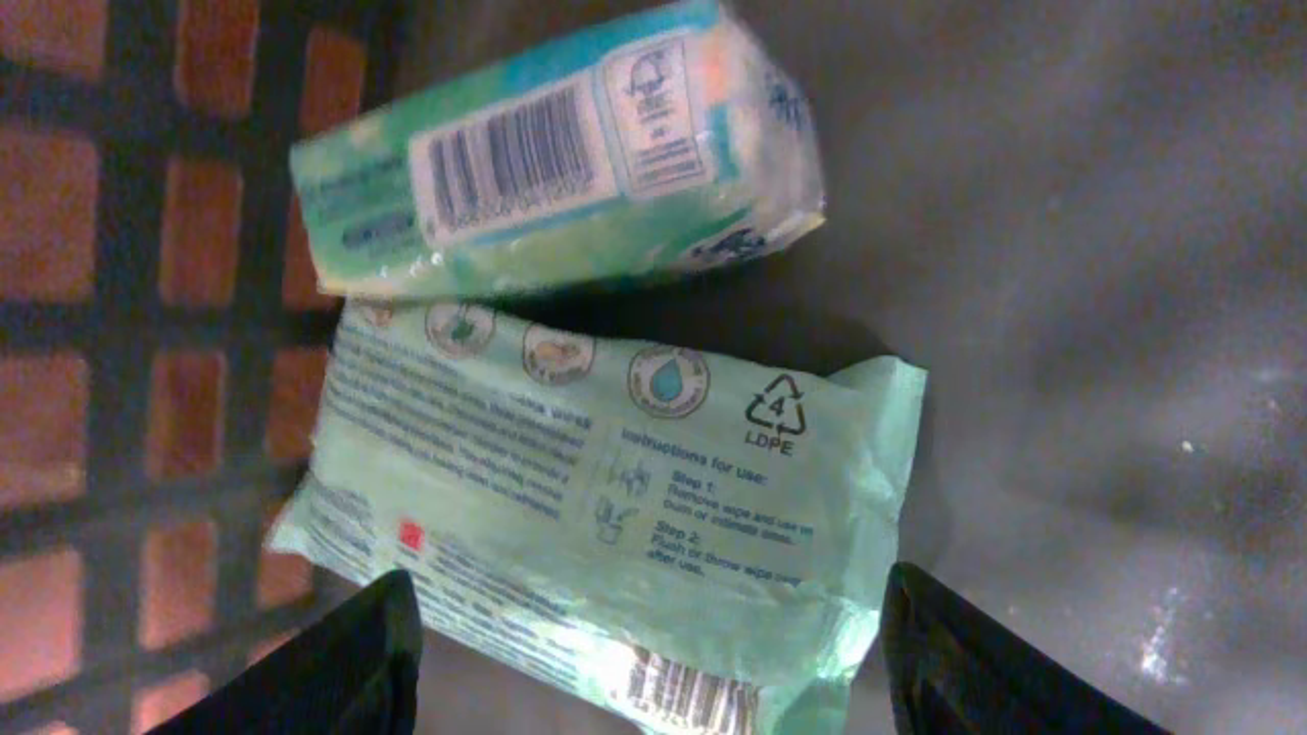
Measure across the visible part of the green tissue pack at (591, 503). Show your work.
Physical span ≈ 6.0 cm
Edge pixels: (568, 691), (612, 342)
Span in the image = √((612 - 568)² + (691 - 342)²) = 352 px
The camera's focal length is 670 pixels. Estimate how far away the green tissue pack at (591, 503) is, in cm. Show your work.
Distance from the camera = focal length · physical span / span in the image = 670 · 6.0 / 352 = 11.4 cm
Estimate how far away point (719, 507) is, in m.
0.103
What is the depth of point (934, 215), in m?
0.113
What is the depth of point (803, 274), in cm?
12.3
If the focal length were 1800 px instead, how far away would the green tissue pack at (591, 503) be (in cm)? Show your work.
Distance from the camera = focal length · physical span / span in the image = 1800 · 6.0 / 352 = 30.7 cm
